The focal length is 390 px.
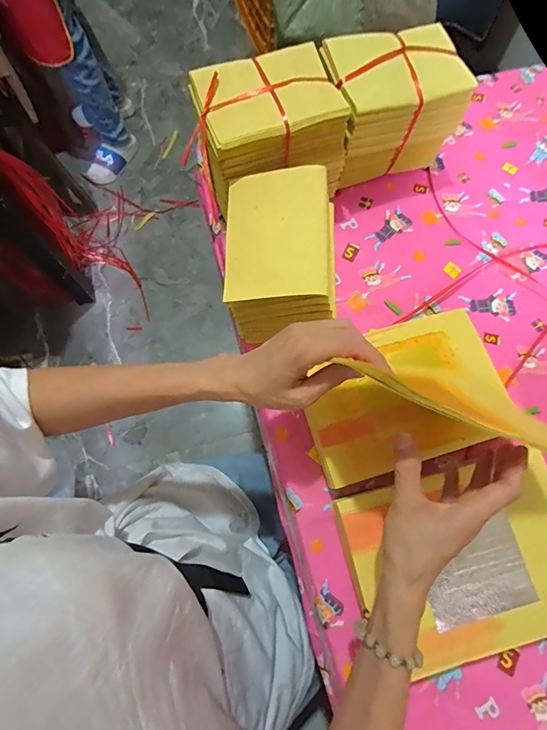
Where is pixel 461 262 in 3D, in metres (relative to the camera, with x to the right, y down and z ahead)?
(0.261, -0.141, 0.535)

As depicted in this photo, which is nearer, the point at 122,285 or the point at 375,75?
the point at 375,75

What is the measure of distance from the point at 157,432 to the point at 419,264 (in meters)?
0.929

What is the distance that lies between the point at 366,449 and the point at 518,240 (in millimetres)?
385

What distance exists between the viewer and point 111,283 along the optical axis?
4.406 ft

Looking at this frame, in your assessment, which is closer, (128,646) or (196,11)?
(128,646)

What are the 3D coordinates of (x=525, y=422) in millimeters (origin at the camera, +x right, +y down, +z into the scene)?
(285, 65, 436)

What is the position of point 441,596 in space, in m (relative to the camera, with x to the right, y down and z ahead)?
(0.162, 0.224, 0.372)

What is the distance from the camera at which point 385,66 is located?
468mm

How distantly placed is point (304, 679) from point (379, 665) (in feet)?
1.001

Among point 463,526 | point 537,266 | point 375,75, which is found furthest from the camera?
point 537,266

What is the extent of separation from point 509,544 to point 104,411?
416 millimetres

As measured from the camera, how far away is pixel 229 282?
0.423m

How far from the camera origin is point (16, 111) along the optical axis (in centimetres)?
135.1

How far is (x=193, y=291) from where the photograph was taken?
1.336 metres

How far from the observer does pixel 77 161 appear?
4.722 feet

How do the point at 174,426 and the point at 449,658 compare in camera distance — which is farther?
the point at 174,426

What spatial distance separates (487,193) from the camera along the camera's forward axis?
0.574 meters

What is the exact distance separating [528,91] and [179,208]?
3.571ft

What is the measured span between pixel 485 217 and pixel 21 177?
1037 mm

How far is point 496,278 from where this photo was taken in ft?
1.738

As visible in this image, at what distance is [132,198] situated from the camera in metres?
1.442

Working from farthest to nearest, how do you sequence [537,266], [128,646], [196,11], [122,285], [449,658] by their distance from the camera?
[196,11], [122,285], [537,266], [449,658], [128,646]
